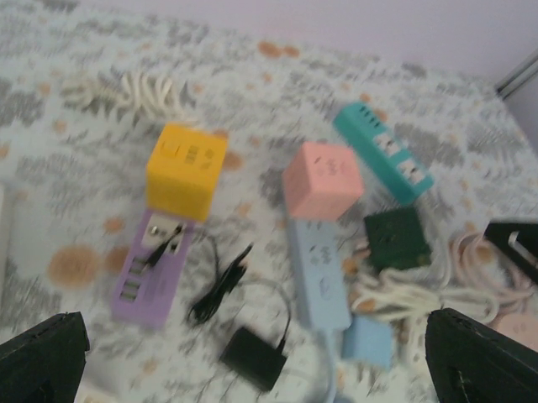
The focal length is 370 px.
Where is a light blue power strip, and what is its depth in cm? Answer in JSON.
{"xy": [400, 171], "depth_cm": 47.8}
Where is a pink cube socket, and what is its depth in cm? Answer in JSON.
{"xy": [323, 186], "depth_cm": 34.8}
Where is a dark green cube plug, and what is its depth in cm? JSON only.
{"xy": [400, 248], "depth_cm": 37.2}
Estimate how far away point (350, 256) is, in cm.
42.3
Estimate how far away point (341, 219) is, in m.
0.45
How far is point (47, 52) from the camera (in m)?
0.44
